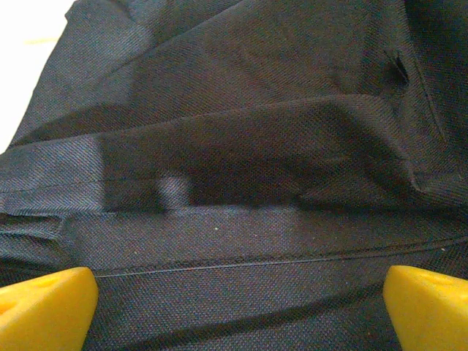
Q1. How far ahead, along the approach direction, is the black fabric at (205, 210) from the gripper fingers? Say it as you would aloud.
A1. Five centimetres

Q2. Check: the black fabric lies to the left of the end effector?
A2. Yes

